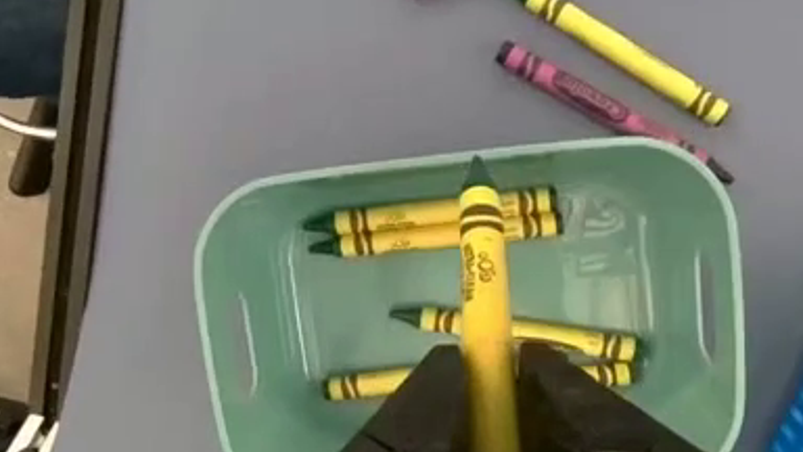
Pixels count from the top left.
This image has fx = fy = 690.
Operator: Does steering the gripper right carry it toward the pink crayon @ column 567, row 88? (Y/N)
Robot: Y.
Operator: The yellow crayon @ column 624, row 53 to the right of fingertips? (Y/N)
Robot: Y.
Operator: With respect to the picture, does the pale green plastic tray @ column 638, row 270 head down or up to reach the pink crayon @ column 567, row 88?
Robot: Up.
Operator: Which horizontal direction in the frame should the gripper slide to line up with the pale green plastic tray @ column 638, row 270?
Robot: Right.
